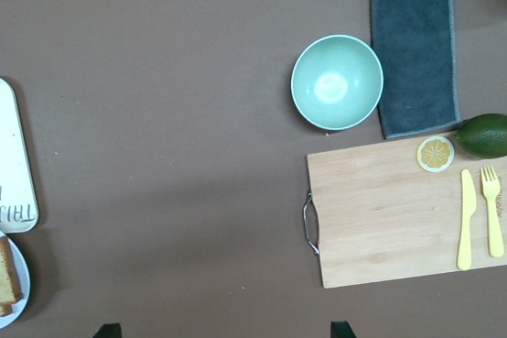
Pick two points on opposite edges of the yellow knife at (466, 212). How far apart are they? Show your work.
True size ≈ 16.5 cm
Edge pixels: (464, 269), (469, 172)
Size in pixels = sqrt((469 - 464)^2 + (269 - 172)^2) = 97 px
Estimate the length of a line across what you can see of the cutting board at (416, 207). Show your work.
True size ≈ 23.6 cm
Edge pixels: (407, 139), (425, 275)
Size in pixels = sqrt((425 - 407)^2 + (275 - 139)^2) = 137 px
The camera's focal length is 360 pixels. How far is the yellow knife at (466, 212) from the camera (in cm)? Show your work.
Distance = focal length * true size / size in pixels = 360 * 16.5 / 97 = 61.2 cm
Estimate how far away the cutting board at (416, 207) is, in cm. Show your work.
Distance = focal length * true size / size in pixels = 360 * 23.6 / 137 = 62.0 cm
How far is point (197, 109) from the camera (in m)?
0.57
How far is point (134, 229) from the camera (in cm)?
62.0
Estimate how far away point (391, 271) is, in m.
0.61
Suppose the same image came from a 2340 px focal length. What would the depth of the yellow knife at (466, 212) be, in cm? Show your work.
Distance = focal length * true size / size in pixels = 2340 * 16.5 / 97 = 398.0 cm
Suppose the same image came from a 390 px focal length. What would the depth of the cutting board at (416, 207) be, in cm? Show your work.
Distance = focal length * true size / size in pixels = 390 * 23.6 / 137 = 67.2 cm
